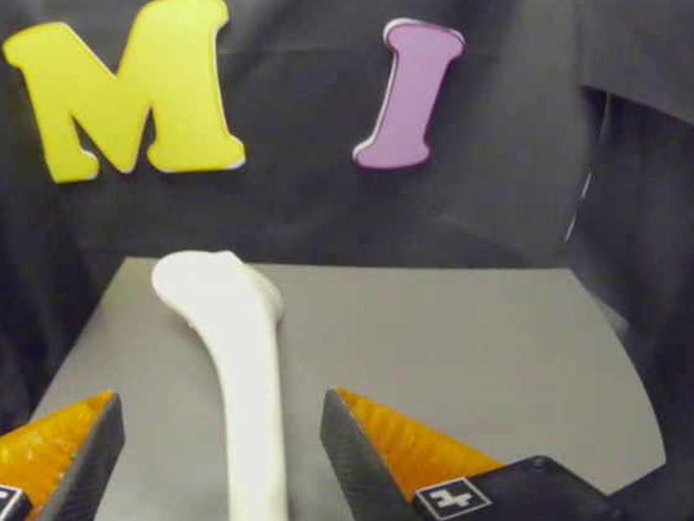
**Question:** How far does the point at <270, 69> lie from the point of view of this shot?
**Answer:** It's roughly 0.504 m from the lens.

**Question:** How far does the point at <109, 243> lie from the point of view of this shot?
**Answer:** It's roughly 0.612 m from the lens.

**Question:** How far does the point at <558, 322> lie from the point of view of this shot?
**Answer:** It's roughly 0.339 m from the lens.

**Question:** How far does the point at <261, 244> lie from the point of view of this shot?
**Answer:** It's roughly 0.691 m from the lens.

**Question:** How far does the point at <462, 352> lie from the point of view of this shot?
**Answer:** It's roughly 0.307 m from the lens.

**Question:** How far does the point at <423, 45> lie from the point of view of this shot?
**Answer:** It's roughly 0.529 m from the lens.

